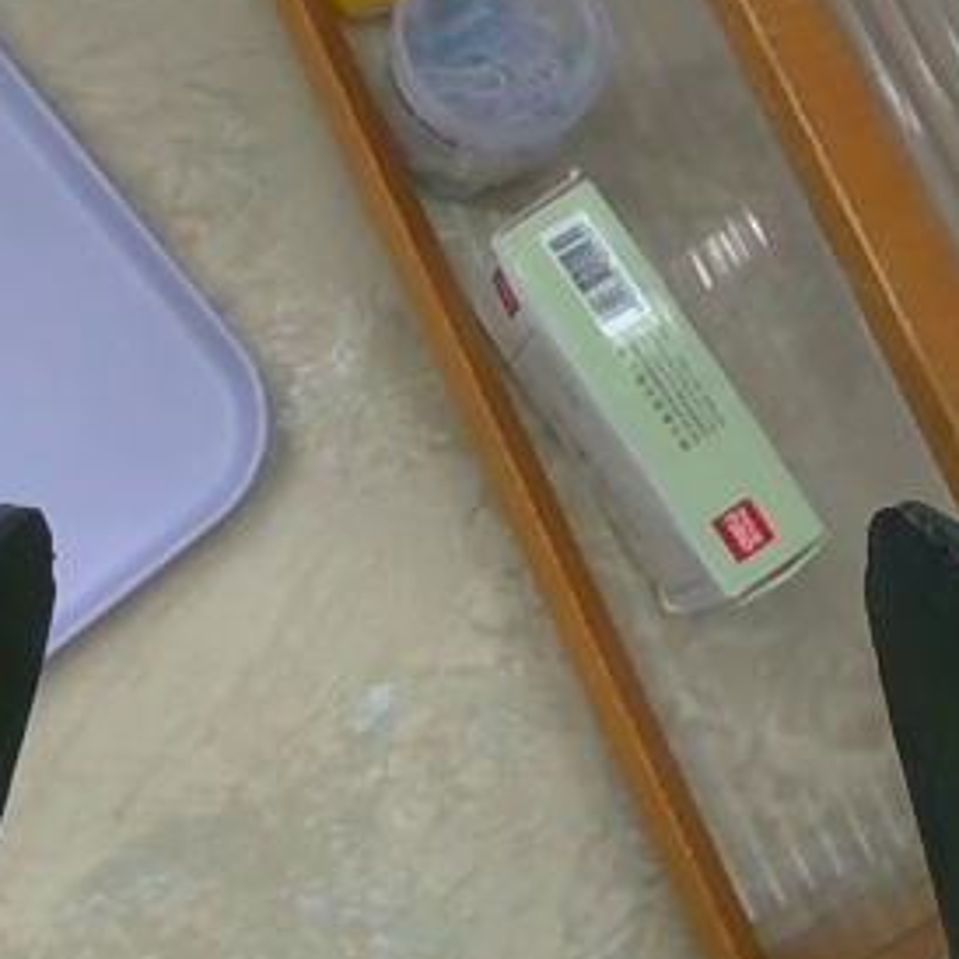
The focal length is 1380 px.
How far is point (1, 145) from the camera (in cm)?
38.2
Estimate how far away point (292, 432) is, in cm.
38.5
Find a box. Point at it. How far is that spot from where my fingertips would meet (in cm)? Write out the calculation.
Where the fingertips would meet: pixel (457, 532), depth ≈ 15.0 cm
Box: pixel (712, 516), depth ≈ 34.5 cm
Forward = object depth - fingertip depth = 34.5 - 15.0 = 19.5 cm
Right of the fingertips ≈ 6.2 cm
Down from the fingertips ≈ 1.7 cm
Straight-line distance = sqrt(forward^2 + right^2 + down^2) = sqrt(19.5^2 + 6.2^2 + 1.7^2) = 20.5 cm
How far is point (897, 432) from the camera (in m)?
0.430
